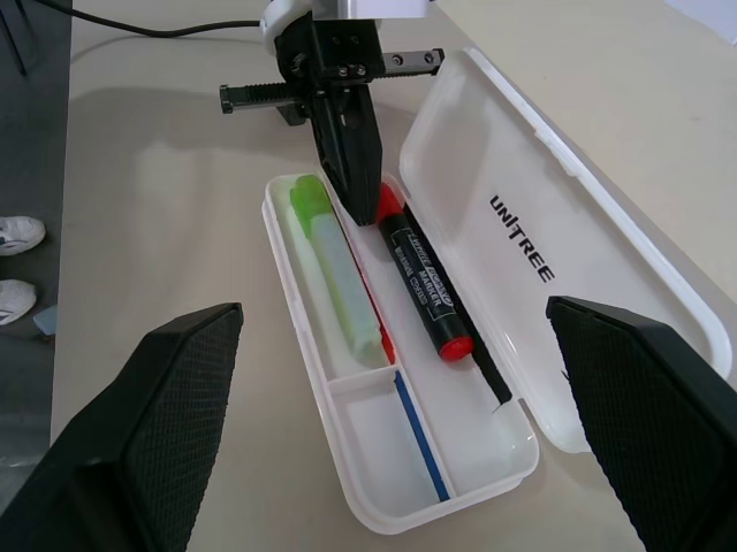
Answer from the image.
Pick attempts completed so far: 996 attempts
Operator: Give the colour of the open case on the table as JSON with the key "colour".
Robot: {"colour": "white"}
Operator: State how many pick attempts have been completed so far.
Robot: So far, 996 attempts have been completed.
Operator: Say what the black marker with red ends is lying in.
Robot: The black marker is lying in the open white case.
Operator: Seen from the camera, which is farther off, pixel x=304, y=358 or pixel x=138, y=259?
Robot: pixel x=138, y=259
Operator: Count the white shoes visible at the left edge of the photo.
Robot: There are two white shoes visible.
